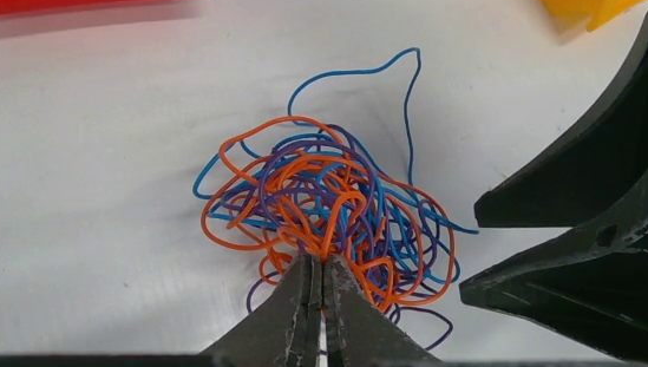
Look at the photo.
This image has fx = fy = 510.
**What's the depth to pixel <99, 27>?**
261 millimetres.

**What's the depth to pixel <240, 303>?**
249 millimetres.

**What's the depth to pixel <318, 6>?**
319 millimetres.

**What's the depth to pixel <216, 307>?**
244 millimetres.

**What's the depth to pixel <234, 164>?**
268 millimetres.

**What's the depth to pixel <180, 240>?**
246 millimetres.

